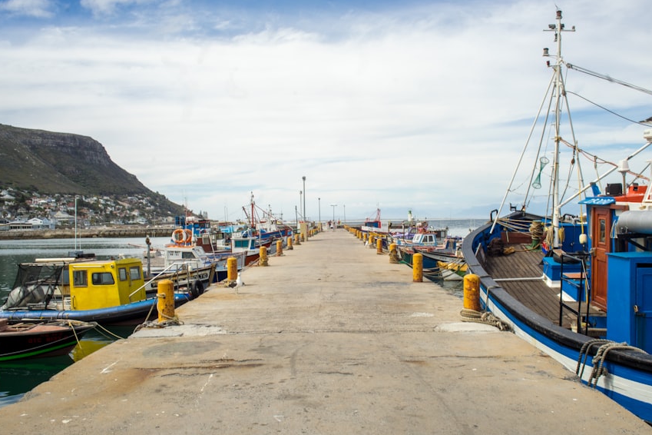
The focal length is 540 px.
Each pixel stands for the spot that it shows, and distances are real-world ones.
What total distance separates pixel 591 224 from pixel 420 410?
615cm

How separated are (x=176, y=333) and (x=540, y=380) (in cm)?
560

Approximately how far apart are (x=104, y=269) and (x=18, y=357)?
14.7 feet

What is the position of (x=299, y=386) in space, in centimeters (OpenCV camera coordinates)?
(-29, 189, 597)

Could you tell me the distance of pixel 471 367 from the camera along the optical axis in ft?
21.9

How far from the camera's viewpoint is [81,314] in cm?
1737

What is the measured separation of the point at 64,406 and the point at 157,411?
3.34 ft

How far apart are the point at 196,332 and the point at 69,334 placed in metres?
7.62

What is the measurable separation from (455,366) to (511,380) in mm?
803

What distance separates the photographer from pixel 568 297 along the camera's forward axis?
408 inches

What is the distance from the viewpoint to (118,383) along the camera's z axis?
6178mm

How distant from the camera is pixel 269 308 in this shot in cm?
1113

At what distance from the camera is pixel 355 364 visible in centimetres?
683

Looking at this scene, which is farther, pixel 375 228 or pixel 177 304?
pixel 375 228

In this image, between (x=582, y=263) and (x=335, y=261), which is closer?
(x=582, y=263)

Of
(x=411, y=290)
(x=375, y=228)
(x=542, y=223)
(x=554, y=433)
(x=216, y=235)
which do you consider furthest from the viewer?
(x=375, y=228)

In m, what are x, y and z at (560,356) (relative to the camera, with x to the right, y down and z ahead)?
(3.02, 1.78, 6.85)

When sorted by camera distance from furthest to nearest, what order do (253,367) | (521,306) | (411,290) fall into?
1. (411,290)
2. (521,306)
3. (253,367)

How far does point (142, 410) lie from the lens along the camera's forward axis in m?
5.31

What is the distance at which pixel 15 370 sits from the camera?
1450 centimetres

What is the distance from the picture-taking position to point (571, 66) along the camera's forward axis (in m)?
14.8

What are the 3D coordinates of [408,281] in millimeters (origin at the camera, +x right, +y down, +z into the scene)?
(2386, 1851, 15410)

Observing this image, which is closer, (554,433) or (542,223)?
(554,433)
